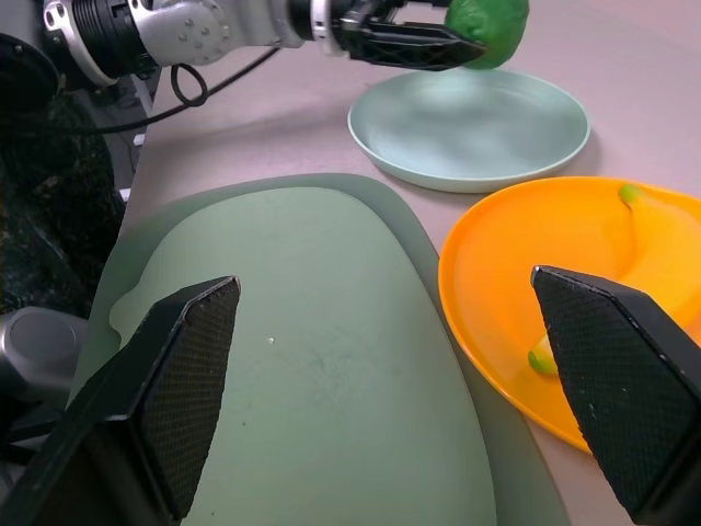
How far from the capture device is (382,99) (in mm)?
401

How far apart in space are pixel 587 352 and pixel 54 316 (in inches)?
19.34

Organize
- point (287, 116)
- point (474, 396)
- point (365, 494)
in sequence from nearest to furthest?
point (365, 494)
point (474, 396)
point (287, 116)

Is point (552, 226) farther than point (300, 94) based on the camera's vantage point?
No

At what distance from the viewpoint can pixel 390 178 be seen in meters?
0.336

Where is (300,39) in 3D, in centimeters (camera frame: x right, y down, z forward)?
(-3.4, -16.8, 32.6)

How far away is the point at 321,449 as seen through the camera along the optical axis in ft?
0.637

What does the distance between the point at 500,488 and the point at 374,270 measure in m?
0.134

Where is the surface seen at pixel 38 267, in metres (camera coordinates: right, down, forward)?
(-0.383, 0.008, 0.530)

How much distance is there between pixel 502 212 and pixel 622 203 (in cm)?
7.9

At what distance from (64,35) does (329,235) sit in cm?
23.1

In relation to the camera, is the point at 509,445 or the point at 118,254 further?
the point at 118,254

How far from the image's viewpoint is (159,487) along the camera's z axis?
63mm

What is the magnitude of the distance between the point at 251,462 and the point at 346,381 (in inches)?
2.27

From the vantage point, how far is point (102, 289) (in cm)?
27.3

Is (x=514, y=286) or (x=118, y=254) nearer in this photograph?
(x=514, y=286)

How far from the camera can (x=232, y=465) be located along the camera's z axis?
0.193m

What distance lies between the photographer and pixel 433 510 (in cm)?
17.2

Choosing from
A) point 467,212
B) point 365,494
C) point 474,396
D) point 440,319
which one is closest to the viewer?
point 365,494

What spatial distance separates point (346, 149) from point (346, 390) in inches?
8.94

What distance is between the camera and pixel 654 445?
0.063 m

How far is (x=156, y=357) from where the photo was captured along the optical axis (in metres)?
0.064

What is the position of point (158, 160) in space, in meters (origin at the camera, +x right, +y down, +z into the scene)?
(-0.170, -0.092, 0.389)
